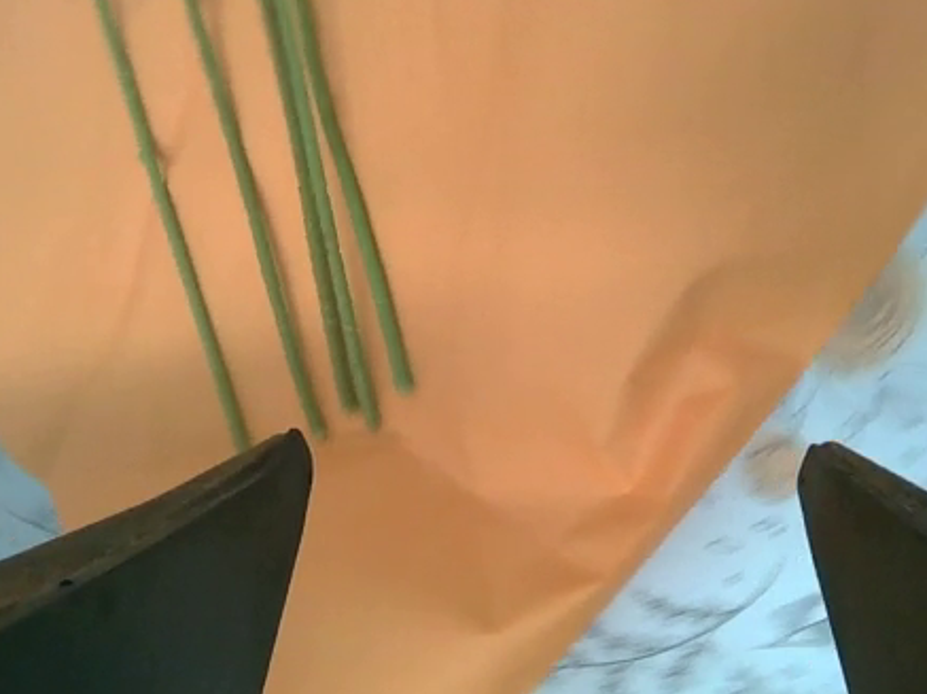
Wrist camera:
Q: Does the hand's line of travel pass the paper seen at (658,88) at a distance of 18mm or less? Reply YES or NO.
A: NO.
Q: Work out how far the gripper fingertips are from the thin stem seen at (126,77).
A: Approximately 30.5cm.
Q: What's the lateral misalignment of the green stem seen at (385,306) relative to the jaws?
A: 6.5cm left.
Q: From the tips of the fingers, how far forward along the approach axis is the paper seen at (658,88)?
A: Approximately 14.3cm.
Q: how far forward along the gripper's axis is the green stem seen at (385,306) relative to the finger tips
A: Approximately 13.0cm.
